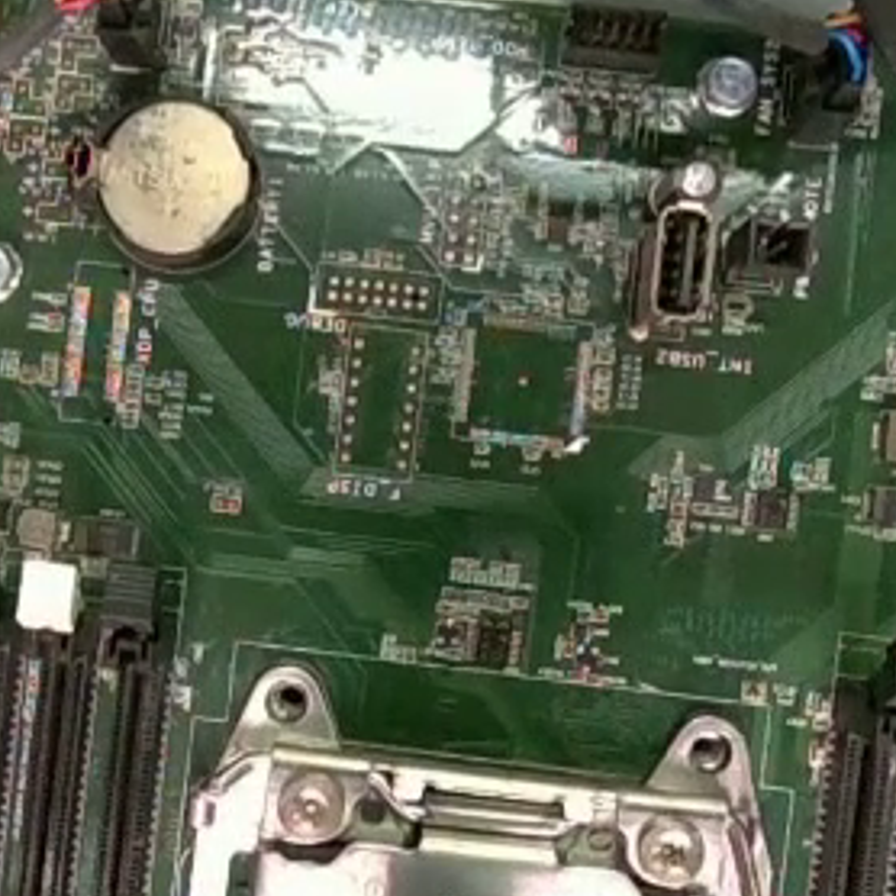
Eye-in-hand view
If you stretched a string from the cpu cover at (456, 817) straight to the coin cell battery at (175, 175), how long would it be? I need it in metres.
approx. 0.090 metres
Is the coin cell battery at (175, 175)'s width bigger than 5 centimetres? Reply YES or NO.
NO
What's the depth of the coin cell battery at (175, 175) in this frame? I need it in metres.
approx. 0.165 metres
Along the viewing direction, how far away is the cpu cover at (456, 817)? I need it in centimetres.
approx. 16.4 centimetres
